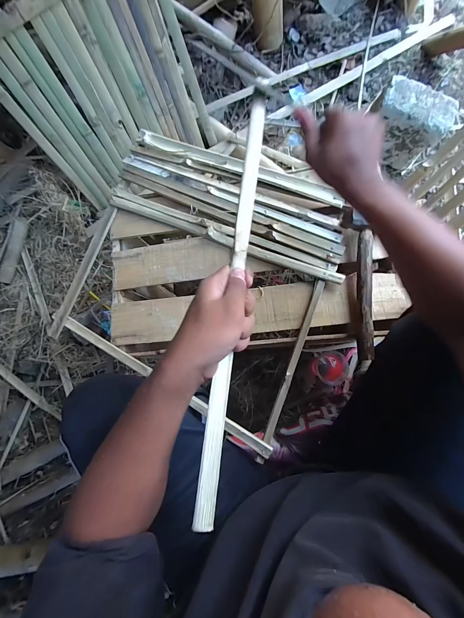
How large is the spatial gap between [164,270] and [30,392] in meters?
0.717

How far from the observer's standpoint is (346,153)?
33.7cm

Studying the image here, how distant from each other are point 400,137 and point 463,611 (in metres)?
0.943

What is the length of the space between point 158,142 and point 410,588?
768mm

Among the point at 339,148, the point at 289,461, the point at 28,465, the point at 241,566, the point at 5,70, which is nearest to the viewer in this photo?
the point at 241,566

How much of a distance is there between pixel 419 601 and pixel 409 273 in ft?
1.038

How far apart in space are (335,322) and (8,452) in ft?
3.501

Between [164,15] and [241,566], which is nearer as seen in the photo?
[241,566]

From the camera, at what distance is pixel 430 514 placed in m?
0.206

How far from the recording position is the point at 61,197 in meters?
0.870

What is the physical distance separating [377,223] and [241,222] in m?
0.191

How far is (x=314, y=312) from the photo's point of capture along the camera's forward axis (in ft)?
1.637

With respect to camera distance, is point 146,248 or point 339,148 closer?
point 339,148

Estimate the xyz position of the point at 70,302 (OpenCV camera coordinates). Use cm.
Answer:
(-34.8, -1.5, 55.8)

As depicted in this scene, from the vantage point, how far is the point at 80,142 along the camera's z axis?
0.763 m

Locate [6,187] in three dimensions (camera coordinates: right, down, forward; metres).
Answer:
(-0.819, -0.441, 0.938)

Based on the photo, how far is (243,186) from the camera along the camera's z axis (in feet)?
1.058

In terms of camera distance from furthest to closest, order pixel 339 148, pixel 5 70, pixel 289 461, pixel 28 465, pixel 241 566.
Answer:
1. pixel 28 465
2. pixel 5 70
3. pixel 289 461
4. pixel 339 148
5. pixel 241 566

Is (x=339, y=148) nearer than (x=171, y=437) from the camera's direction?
No

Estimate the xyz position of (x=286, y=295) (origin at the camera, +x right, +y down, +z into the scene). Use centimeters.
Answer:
(10.9, -2.7, 51.6)

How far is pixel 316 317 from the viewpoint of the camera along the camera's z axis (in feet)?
1.628

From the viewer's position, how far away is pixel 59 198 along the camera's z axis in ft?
2.839

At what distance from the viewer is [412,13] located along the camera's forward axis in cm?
89.0
